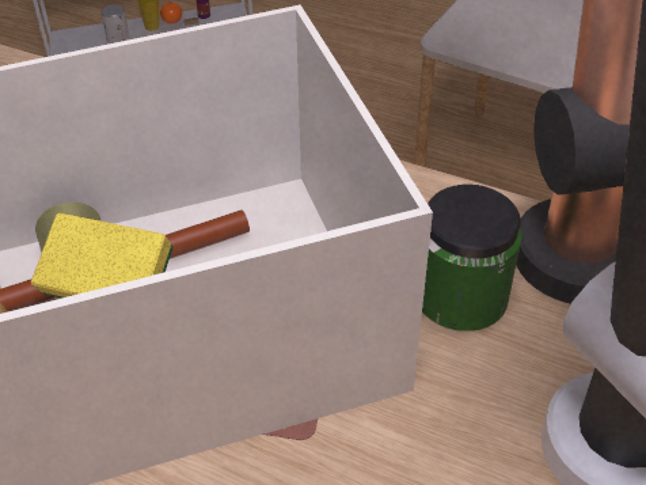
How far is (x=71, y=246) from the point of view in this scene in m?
0.78

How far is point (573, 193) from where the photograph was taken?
31.71 inches

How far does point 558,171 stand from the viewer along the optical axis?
78.0 cm

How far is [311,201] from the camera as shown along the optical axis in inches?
37.73

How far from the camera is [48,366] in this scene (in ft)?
2.02

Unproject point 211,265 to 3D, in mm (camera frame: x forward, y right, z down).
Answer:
(603, -77, 16)

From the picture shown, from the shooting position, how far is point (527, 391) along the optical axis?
0.80 meters

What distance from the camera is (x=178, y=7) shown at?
2.81 m

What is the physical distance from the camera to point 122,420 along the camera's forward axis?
0.69 metres

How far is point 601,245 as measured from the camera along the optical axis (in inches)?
32.89

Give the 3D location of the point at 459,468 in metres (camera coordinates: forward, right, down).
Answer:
(0.747, 0.110, 0.183)
